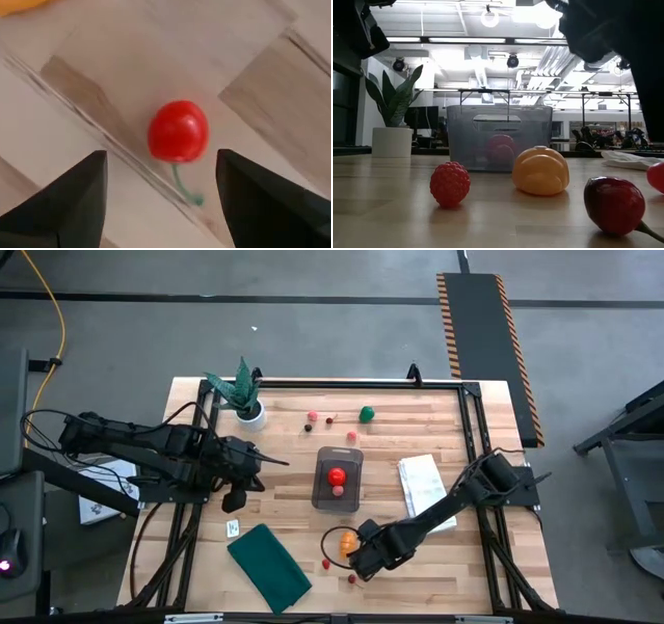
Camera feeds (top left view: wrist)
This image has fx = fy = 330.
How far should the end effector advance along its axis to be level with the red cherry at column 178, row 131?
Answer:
15mm.
